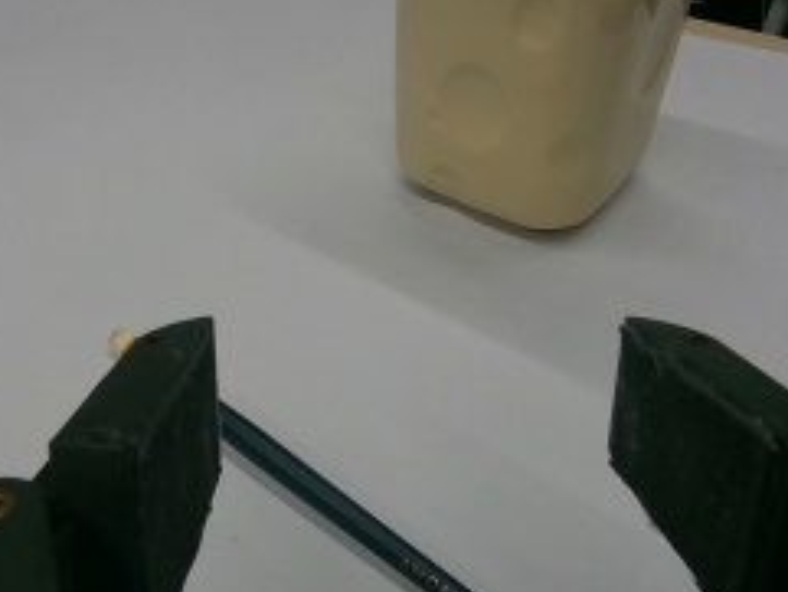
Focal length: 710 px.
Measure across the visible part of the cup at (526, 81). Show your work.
True size ≈ 9.6 cm
Endpoints: (397, 81), (665, 81)
Apparent size = 665 − 397 = 268 px
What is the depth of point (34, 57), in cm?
39.3
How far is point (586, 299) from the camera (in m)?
0.234
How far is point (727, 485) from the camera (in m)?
0.076
